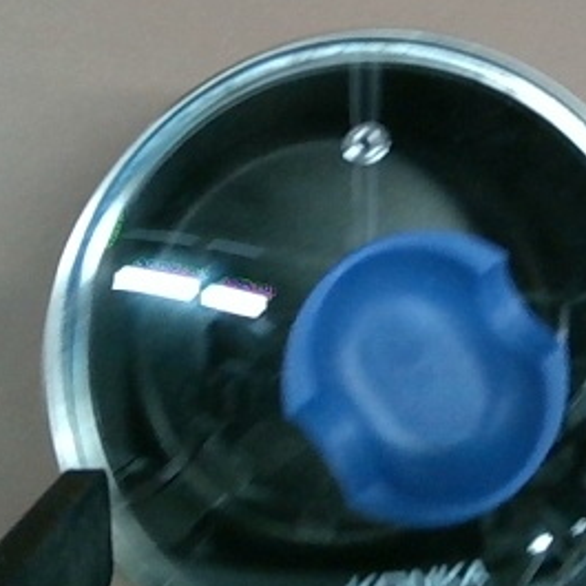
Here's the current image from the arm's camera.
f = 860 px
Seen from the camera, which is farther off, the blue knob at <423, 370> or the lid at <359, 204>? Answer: The lid
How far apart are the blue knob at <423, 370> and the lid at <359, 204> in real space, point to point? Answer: 0.08 m
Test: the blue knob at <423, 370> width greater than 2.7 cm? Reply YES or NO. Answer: YES
